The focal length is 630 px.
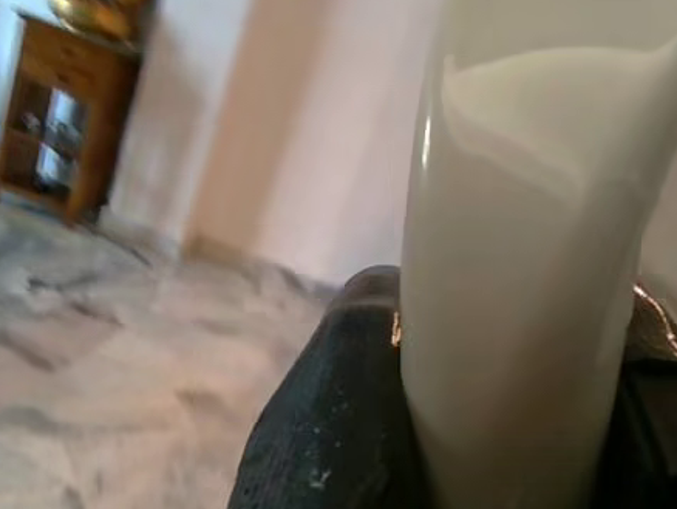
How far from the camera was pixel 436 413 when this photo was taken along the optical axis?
61mm

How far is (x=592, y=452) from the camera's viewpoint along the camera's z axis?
5.9cm

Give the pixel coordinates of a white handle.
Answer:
(549, 316)

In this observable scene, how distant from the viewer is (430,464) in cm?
6.2

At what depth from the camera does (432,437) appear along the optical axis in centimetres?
6.1

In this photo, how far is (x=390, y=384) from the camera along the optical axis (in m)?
0.062
